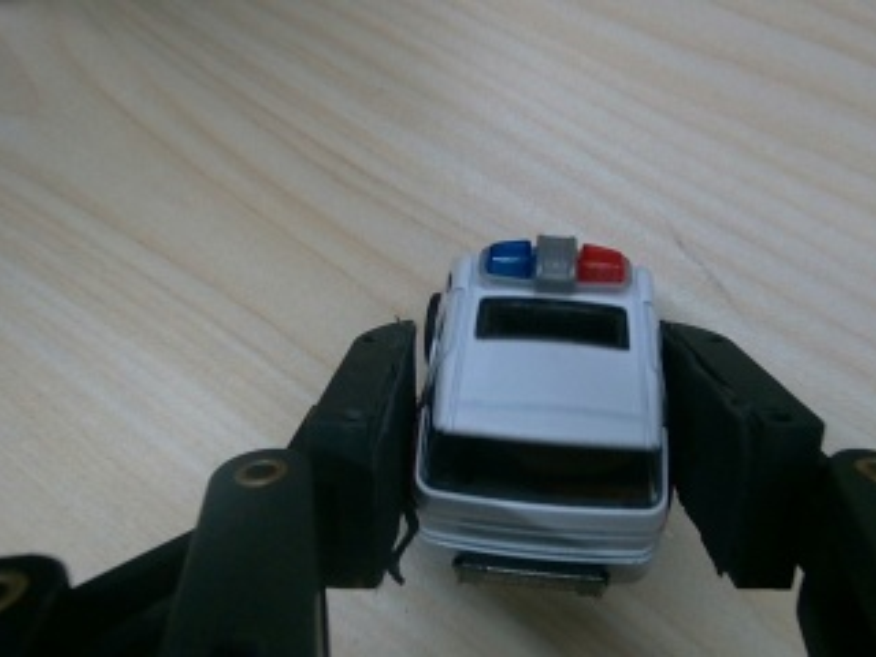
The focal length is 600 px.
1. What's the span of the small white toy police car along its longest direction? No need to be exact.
5 centimetres
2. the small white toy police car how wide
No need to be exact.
3 centimetres
